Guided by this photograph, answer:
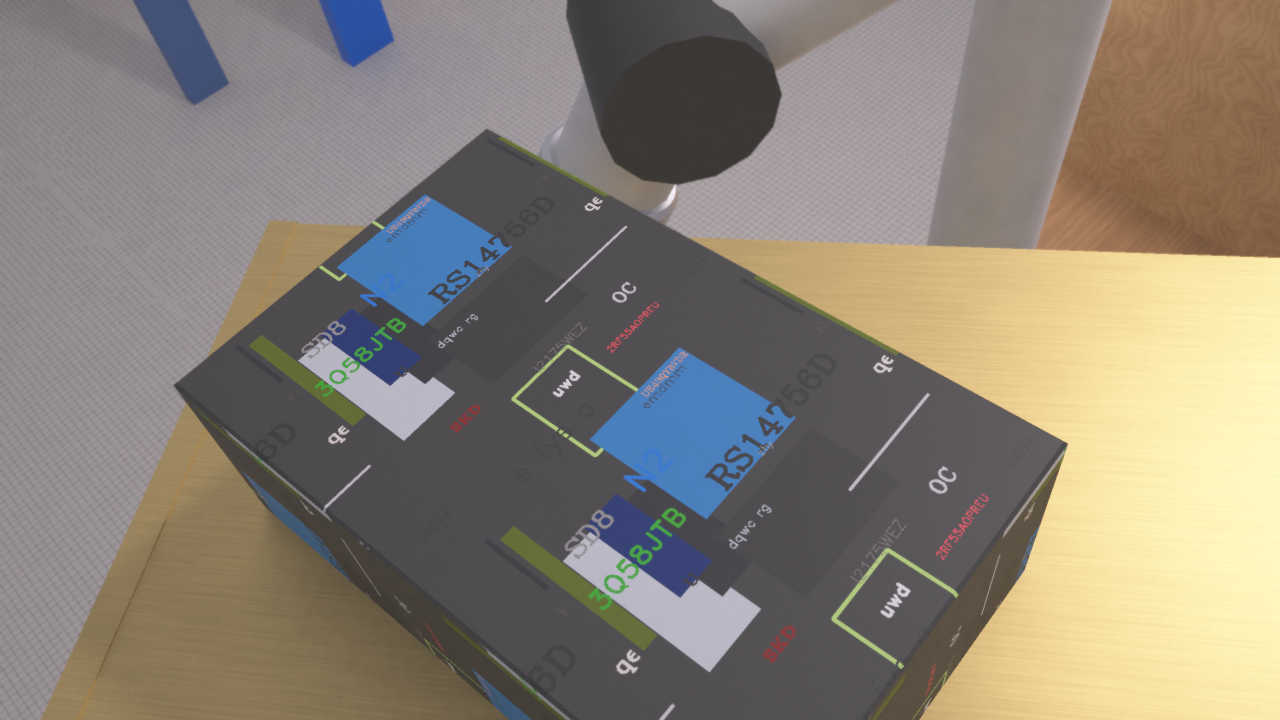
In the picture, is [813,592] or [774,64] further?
[774,64]

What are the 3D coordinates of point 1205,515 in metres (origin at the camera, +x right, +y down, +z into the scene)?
(0.131, 0.036, 0.265)

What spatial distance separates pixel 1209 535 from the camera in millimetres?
262

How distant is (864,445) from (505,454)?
7.1 centimetres

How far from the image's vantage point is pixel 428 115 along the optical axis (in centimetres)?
259.1

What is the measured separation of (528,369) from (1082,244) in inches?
42.24

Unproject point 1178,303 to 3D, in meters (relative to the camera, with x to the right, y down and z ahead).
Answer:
(0.142, -0.015, 0.302)

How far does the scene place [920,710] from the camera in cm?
23.8

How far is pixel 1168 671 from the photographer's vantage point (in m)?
0.245

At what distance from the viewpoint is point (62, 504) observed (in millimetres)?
2062

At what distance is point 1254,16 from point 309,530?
3.293ft

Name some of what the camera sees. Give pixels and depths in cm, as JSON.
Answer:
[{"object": "box", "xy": [623, 462], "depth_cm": 22.6}]

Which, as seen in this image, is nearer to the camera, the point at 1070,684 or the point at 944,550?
the point at 944,550

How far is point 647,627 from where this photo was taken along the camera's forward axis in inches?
8.07

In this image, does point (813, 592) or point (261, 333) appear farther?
point (261, 333)

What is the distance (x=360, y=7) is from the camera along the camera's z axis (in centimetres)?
264.5

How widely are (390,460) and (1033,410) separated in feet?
0.522

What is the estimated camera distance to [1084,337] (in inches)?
11.76
